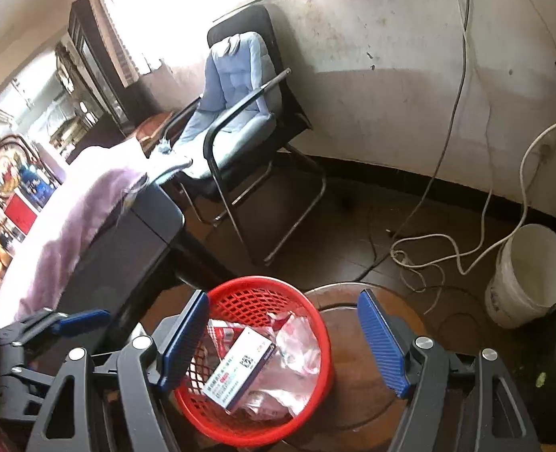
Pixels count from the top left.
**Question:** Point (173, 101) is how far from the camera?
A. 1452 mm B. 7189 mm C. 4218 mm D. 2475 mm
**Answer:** A

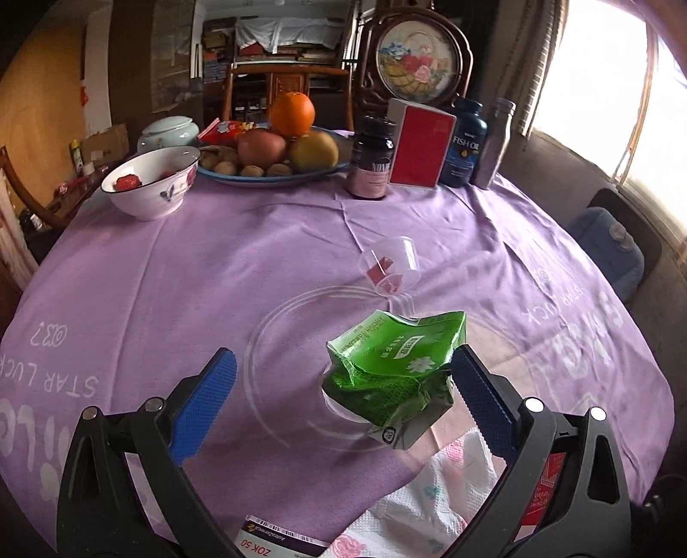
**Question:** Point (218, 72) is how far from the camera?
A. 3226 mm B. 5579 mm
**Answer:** A

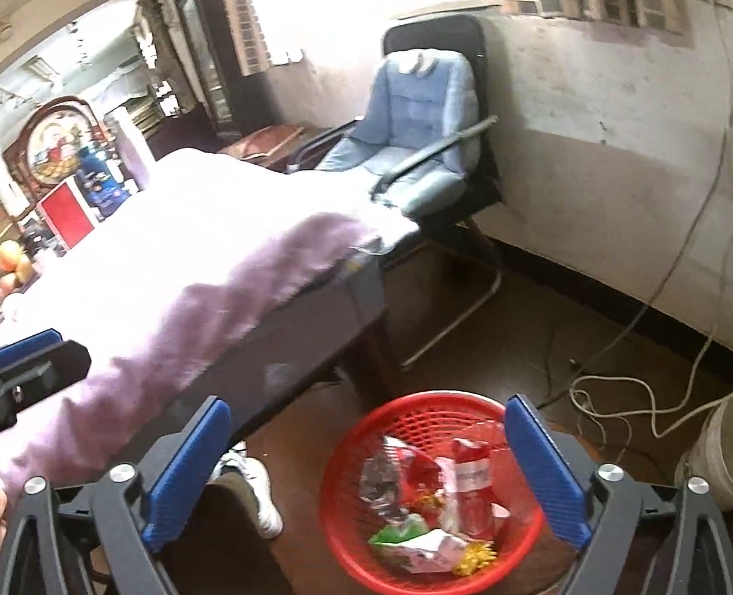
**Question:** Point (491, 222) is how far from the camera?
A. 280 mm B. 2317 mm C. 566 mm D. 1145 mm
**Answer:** D

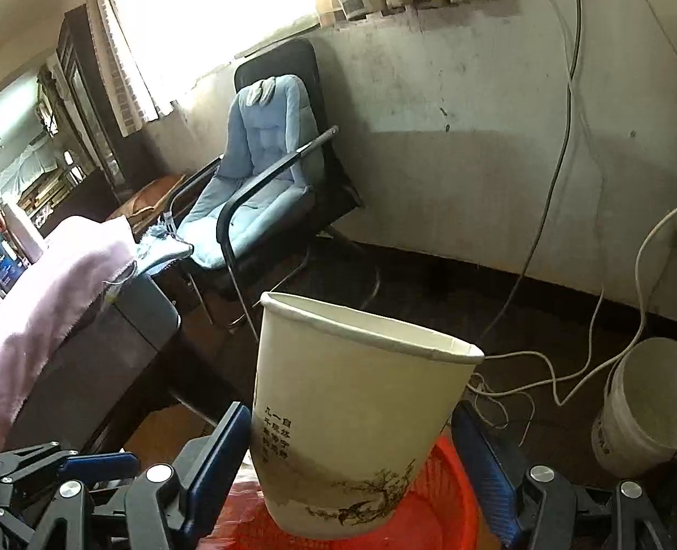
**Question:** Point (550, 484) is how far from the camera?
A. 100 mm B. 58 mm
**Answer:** B

